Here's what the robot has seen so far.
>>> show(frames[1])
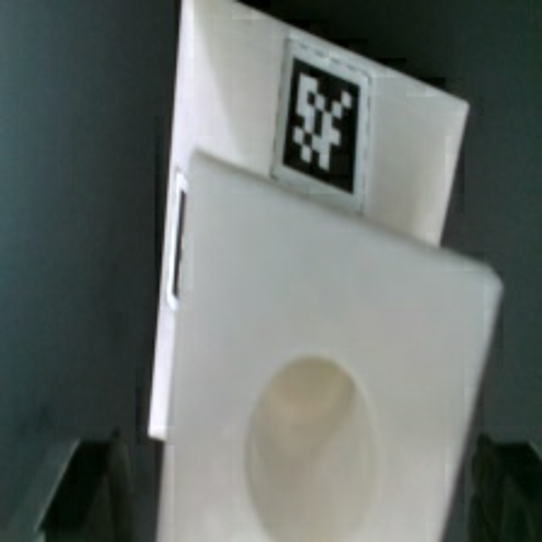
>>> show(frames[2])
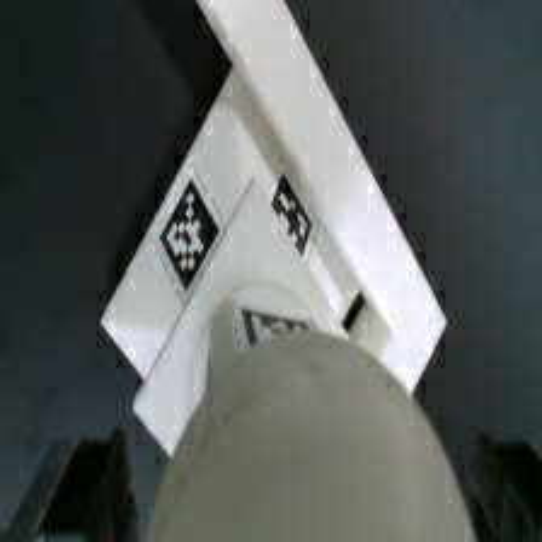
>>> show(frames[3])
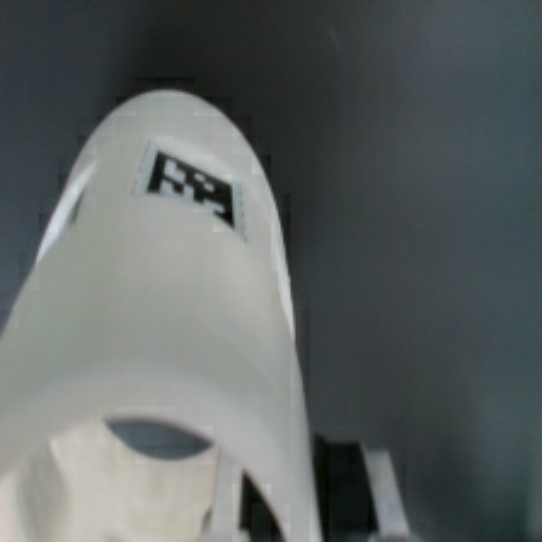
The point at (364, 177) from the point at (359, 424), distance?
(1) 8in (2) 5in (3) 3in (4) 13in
(3) 3in
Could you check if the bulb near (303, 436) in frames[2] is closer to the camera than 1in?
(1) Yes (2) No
(2) No
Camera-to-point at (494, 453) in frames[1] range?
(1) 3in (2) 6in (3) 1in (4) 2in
(1) 3in
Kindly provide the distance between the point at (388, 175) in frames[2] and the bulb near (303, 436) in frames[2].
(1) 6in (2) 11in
(1) 6in
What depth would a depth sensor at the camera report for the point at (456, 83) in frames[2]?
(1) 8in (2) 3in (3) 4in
(1) 8in
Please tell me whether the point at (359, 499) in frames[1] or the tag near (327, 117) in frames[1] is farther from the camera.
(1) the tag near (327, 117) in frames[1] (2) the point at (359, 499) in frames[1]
(1) the tag near (327, 117) in frames[1]
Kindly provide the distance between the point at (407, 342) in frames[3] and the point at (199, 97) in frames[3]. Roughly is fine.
5in
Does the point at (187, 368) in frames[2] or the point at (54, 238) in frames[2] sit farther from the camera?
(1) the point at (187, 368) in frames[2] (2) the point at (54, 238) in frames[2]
(2) the point at (54, 238) in frames[2]
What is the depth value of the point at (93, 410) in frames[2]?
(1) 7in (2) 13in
(1) 7in
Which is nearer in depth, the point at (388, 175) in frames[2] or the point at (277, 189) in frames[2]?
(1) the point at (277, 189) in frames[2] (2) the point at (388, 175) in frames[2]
(1) the point at (277, 189) in frames[2]
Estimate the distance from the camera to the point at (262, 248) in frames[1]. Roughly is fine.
3in
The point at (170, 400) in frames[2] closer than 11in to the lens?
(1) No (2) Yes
(2) Yes
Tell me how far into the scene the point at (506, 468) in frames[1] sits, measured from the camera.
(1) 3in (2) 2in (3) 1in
(1) 3in
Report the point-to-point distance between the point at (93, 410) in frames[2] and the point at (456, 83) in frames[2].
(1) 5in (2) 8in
(2) 8in
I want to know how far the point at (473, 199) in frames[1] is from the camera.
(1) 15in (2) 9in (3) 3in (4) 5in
(4) 5in
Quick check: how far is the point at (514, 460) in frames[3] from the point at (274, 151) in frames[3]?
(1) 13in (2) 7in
(2) 7in
